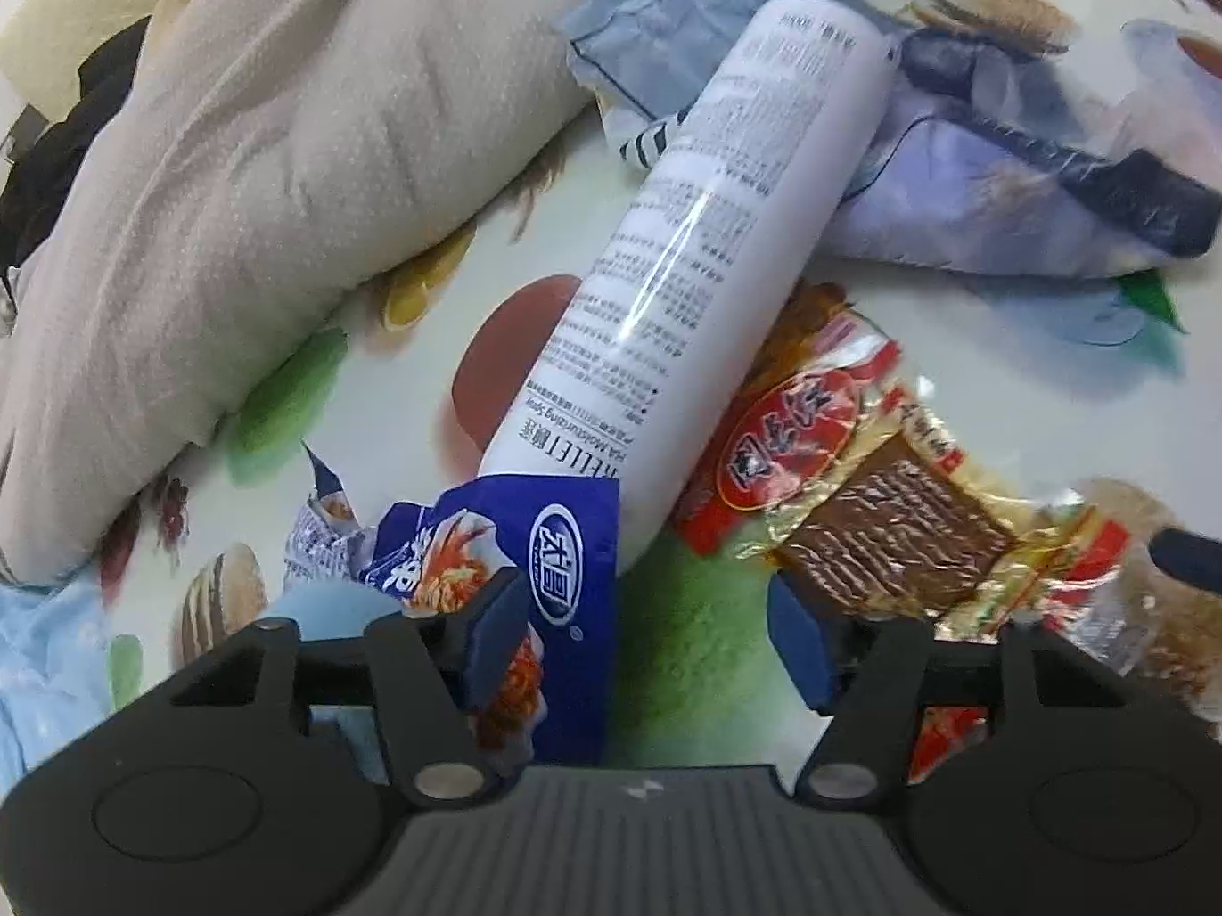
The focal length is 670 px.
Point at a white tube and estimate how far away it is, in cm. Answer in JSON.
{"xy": [627, 393], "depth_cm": 17.8}
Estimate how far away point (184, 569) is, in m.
0.320
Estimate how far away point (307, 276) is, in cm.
29.8
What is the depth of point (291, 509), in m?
0.302
